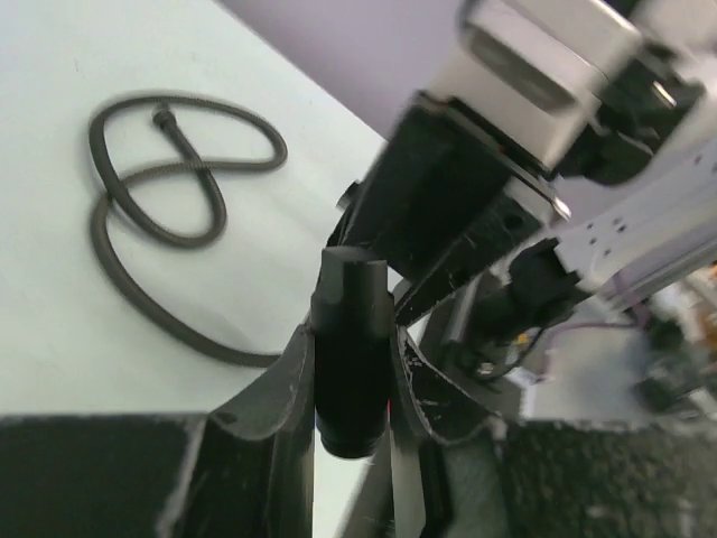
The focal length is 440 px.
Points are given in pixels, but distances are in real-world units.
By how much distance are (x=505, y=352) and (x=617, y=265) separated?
0.179 metres

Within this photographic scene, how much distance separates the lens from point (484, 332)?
56.2 centimetres

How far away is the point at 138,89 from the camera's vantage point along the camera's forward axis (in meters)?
0.507

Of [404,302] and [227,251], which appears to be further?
[227,251]

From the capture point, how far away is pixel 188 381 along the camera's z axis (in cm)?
35.1

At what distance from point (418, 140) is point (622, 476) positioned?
15.6cm

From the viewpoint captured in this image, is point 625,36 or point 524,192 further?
point 524,192

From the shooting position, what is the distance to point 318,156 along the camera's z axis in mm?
619

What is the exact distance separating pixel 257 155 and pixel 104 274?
10.06 inches

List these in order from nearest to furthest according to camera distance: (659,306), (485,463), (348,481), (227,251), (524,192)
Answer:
(485,463)
(524,192)
(348,481)
(227,251)
(659,306)

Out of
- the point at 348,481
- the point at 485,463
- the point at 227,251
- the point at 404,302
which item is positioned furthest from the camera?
the point at 227,251

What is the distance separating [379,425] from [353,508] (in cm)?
27.1

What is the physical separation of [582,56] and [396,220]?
9.2cm

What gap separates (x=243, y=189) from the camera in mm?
504

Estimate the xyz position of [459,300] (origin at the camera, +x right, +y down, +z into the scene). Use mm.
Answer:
(135, 39, 607)

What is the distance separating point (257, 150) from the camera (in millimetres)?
558

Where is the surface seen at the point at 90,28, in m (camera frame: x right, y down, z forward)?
(-0.329, -0.294, 0.523)

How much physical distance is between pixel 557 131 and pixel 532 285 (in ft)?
1.154

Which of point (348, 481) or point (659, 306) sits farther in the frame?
point (659, 306)

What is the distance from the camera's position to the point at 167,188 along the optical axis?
44.7cm

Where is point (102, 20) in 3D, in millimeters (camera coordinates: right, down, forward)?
(-325, -315, 542)

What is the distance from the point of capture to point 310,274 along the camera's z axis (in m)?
0.485

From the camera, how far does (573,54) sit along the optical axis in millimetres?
137
